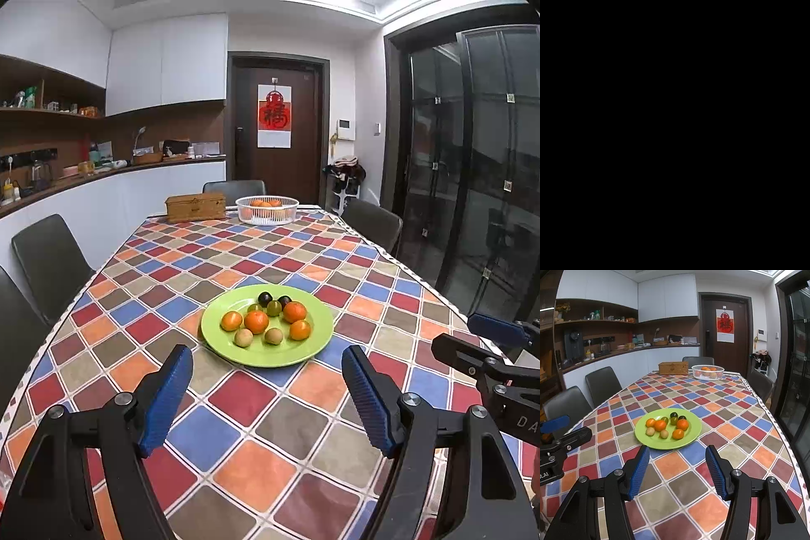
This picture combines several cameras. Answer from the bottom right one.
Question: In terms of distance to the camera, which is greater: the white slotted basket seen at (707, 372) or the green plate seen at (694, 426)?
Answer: white slotted basket

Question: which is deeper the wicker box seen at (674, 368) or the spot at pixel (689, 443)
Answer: wicker box seen at (674, 368)

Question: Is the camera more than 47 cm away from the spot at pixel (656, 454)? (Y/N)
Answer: N

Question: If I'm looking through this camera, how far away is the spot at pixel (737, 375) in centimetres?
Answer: 104.2

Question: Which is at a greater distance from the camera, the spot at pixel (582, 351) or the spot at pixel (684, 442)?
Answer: spot at pixel (582, 351)

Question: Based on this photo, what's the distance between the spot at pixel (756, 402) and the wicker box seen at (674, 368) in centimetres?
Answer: 71.6

